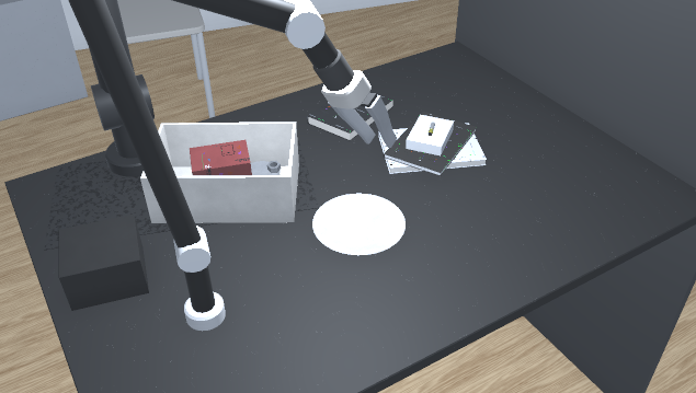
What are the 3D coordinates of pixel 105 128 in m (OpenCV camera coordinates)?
(-0.527, -0.148, 1.486)

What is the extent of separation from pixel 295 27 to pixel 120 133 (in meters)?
0.743

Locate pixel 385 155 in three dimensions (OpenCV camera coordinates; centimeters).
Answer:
(8.6, -9.4, 158.5)

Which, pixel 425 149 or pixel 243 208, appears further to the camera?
pixel 425 149

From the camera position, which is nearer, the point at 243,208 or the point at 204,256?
the point at 204,256

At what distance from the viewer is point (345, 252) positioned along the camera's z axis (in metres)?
1.342

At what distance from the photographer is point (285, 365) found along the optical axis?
1160 millimetres

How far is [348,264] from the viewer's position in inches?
52.92

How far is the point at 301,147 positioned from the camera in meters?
1.651

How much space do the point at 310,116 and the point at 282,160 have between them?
0.621ft

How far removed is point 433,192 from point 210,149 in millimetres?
492

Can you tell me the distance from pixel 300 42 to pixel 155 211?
0.636 metres

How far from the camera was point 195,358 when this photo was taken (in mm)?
1171

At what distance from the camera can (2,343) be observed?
2.191 meters

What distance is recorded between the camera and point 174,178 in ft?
3.370

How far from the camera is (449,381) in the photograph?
2.072 m

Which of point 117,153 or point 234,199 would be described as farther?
point 117,153

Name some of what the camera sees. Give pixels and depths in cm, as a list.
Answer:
- plate (358, 223): 143.0 cm
- box (428, 141): 157.1 cm
